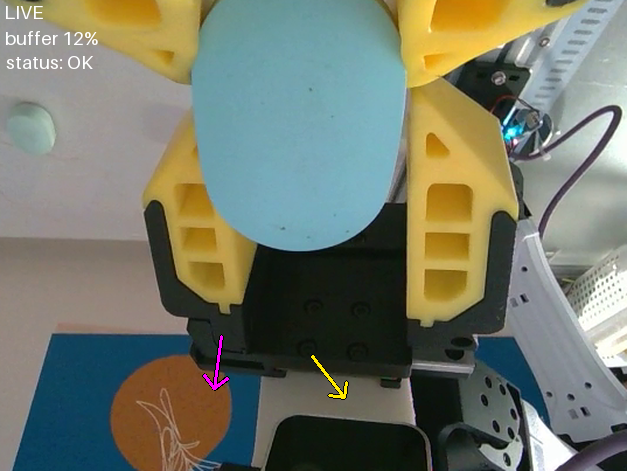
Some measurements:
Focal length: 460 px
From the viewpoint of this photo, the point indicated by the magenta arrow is 65 cm away.
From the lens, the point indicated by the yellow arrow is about 16 cm away.
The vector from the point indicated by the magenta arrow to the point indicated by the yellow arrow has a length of 54 cm.
